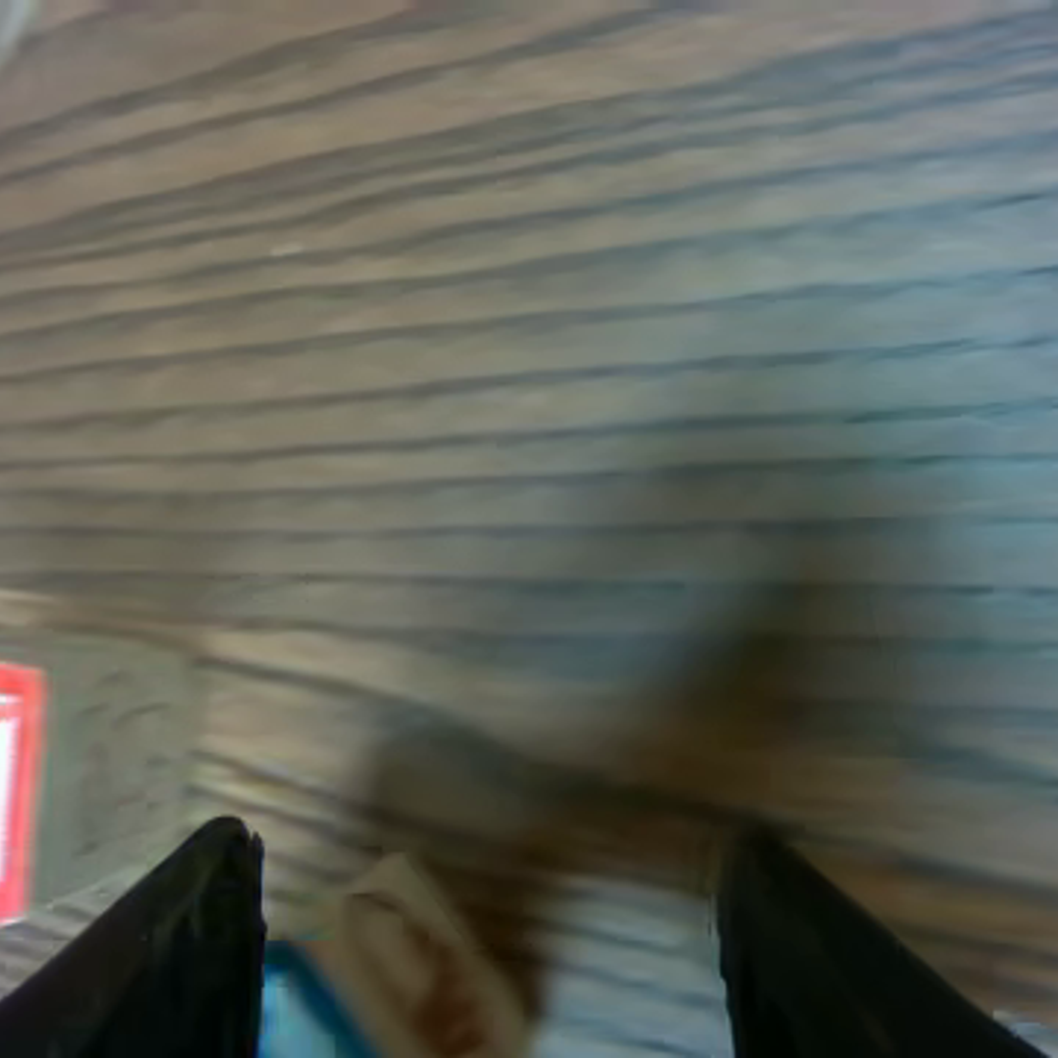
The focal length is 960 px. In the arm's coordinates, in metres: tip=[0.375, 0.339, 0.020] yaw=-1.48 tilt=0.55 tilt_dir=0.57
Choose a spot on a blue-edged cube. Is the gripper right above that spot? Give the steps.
Blue-edged cube: at (392, 971)
Spot straight below the gripper: (572, 811)
Error right in the picture ≈ -0.015 m
Error up in the picture ≈ -0.015 m
Picture right, in the arm's axes = (cos(yaw), sin(yaw)) = (cos(-1.48), sin(-1.48)) = (0.091, -0.996)
Picture up, in the arm's axes = (-sin(yaw), cos(yaw)) = (0.996, 0.091)
Move = error right × picture right + error up × picture up = -0.015 × (0.091, -0.996) + (-0.015) × (0.996, 0.091) = (-0.016, 0.014) m
New position = tip + move = (0.375, 0.339) + (-0.016, 0.014) = (0.359, 0.353) m
Distance to move = √((-0.016)² + 0.014²) = 0.021 m
Lined up (within 0.02 m)? 0.021 ≥ 0.02, so no
